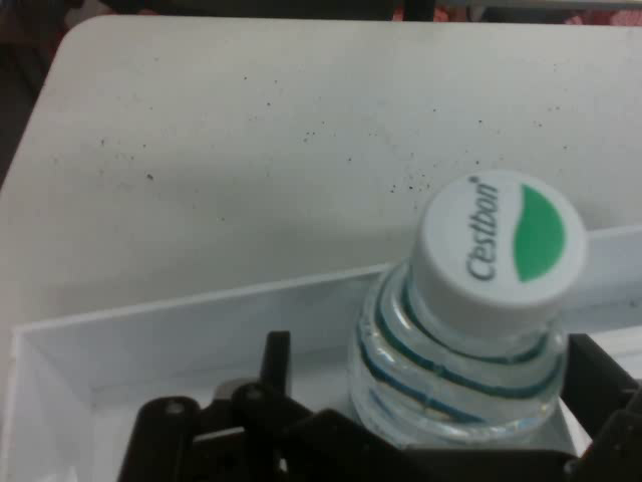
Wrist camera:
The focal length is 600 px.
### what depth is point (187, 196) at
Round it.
38 cm

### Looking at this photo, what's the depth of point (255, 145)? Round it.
39 cm

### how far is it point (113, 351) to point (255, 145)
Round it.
17 cm

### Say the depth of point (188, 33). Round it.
45 cm

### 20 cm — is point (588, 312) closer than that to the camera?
no

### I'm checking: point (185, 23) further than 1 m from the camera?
no

